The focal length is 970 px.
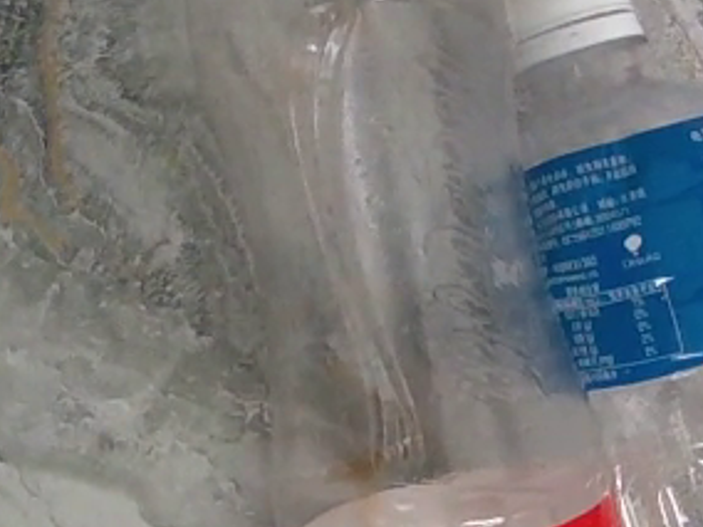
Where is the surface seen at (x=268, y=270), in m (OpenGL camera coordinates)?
(-0.017, -0.001, -0.208)

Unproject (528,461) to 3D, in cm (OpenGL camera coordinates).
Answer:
(3.1, -3.4, -16.9)

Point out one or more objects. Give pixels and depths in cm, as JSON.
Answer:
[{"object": "blue-labelled white-capped bottle", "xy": [659, 258], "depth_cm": 18.4}]

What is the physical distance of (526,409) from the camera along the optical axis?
17.7 centimetres

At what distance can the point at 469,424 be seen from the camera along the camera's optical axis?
172mm

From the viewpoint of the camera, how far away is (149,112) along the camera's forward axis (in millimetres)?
200

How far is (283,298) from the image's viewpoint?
20.9cm

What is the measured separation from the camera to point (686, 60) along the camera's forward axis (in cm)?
27.4

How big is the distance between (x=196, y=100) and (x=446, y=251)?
0.210 ft

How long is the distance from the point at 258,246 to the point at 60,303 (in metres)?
0.041

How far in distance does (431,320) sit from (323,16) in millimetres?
64

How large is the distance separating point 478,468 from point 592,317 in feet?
0.138

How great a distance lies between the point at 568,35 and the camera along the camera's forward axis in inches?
7.79

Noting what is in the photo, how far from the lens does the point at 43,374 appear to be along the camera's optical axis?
18.6cm

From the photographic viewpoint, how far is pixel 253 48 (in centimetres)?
21.2
